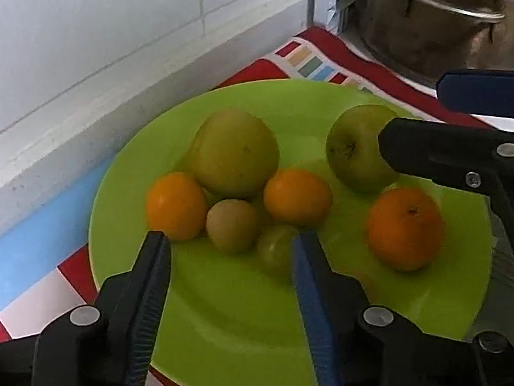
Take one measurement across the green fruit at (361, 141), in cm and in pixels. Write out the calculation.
True size ≈ 4.8 cm
Edge pixels: (361, 105), (362, 192)
Apparent size = √((362 - 361)² + (192 - 105)²) = 87 px
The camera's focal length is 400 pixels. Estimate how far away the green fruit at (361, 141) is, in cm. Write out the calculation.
Distance from the camera = focal length · true size / apparent size = 400 · 4.8 / 87 = 22.1 cm
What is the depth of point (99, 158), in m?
0.24
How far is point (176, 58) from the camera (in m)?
0.27
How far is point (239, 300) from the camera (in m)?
0.18
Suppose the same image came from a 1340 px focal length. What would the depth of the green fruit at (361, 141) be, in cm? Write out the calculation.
Distance from the camera = focal length · true size / apparent size = 1340 · 4.8 / 87 = 73.9 cm
